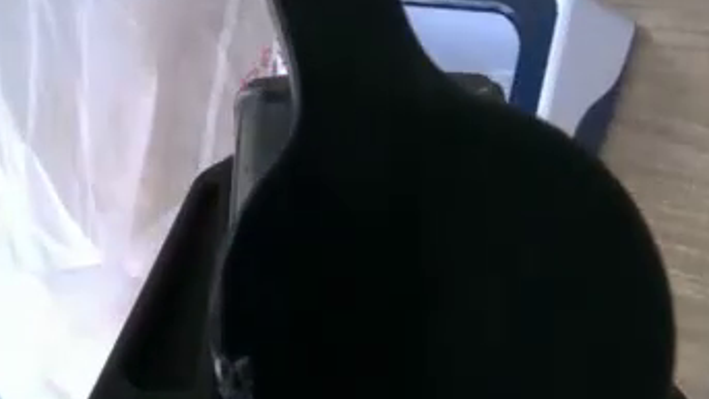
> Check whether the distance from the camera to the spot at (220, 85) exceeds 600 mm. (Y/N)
N
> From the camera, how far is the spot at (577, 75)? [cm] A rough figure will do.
Around 25 cm.
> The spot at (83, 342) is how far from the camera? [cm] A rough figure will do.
About 33 cm from the camera.
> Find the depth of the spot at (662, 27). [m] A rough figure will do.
0.28 m.
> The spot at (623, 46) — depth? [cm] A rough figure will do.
It's 28 cm away.
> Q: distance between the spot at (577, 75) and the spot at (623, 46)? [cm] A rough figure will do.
About 4 cm.
